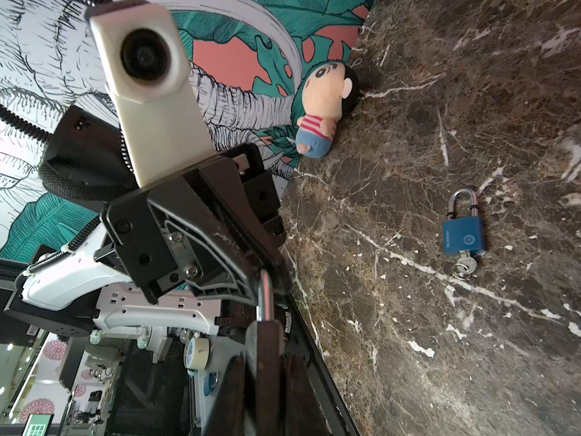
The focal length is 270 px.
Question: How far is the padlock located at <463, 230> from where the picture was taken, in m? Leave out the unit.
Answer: 0.295

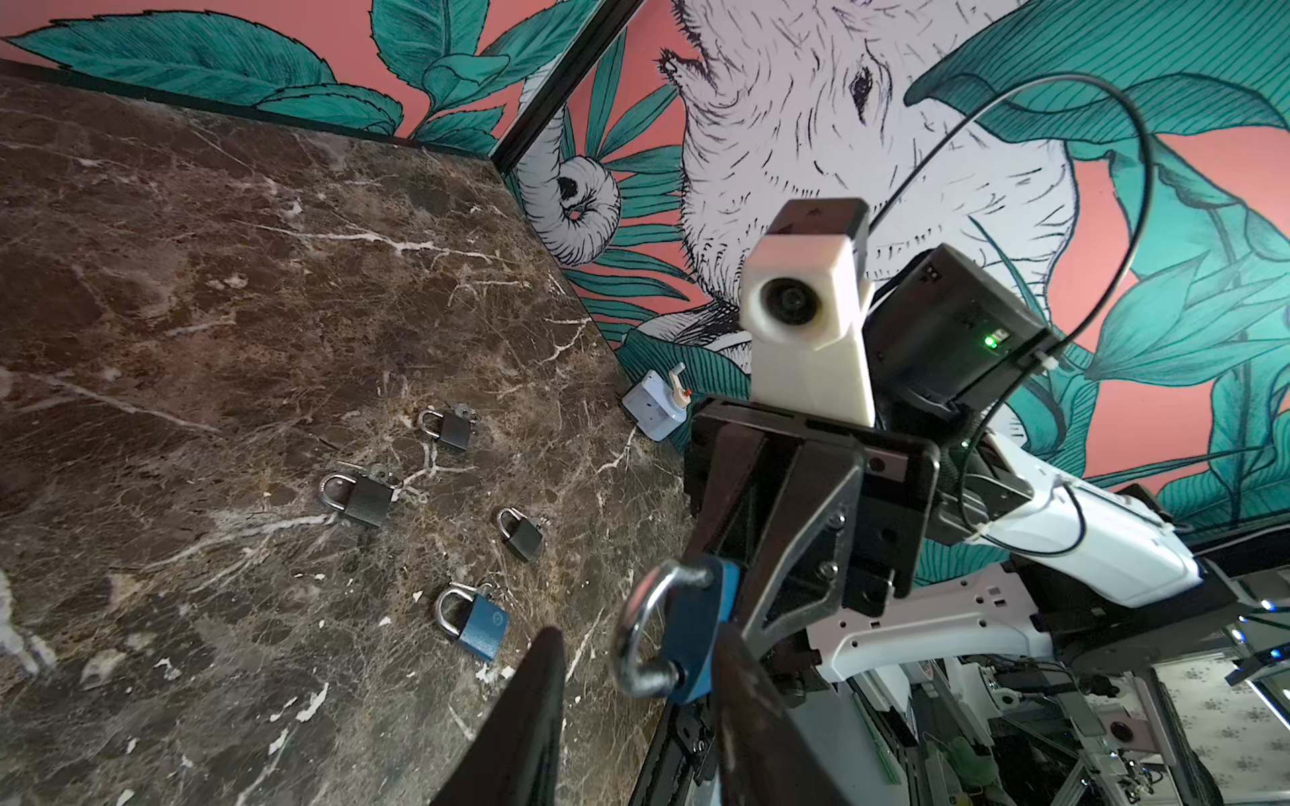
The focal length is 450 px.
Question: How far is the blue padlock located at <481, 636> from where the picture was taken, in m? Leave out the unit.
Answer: 0.365

